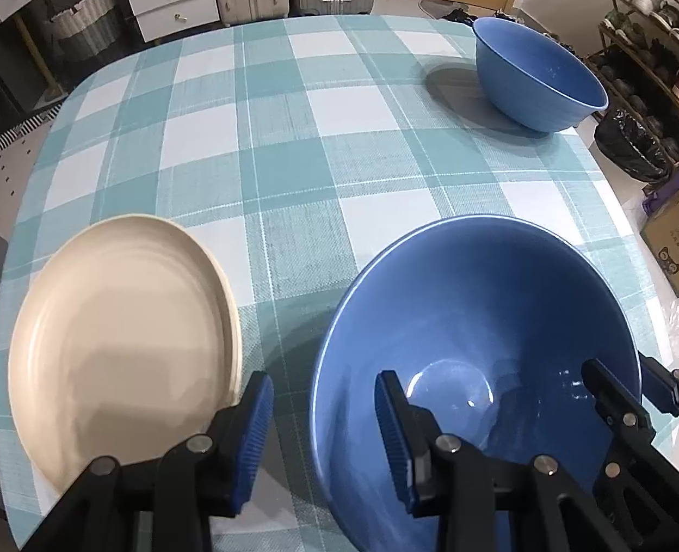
How far away from the viewer does the spot at pixel (455, 409) sit? Answer in mm. Number only. 185
What distance separates the spot at pixel (537, 393) from the camera? Answer in mm. Number only. 176
please estimate depth for the spot at pixel (242, 485)
Answer in mm. Number only. 68
What's the camera depth reading for the spot at pixel (327, 30)? Answer in mm. Number only. 382
What distance is there between the spot at pixel (537, 393) and the spot at pixel (327, 30)? Answer in mm. Number only. 491
Please compare the spot at pixel (230, 86) and the spot at pixel (352, 514) and say which is nearer to the camera. spot at pixel (352, 514)
